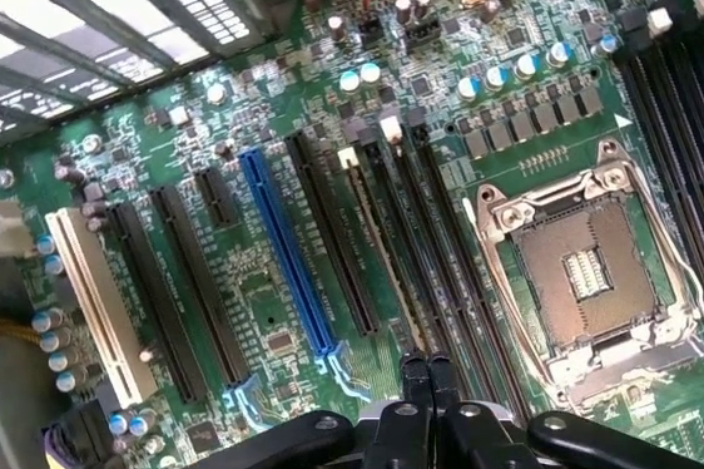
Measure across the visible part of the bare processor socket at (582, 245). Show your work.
Real size ≈ 8.4 cm
Edge pixels: (557, 179), (629, 370)
Size in pixels = √((629 − 557)² + (370 − 179)²) = 204 px
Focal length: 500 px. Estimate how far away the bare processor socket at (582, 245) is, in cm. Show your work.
Distance from the camera = focal length × real size ÷ size in pixels = 500 × 8.4 ÷ 204 = 20.6 cm
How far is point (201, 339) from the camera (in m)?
0.213
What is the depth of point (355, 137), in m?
0.204
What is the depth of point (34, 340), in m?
0.210
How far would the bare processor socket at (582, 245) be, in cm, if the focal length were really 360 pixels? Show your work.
Distance from the camera = focal length × real size ÷ size in pixels = 360 × 8.4 ÷ 204 = 14.8 cm
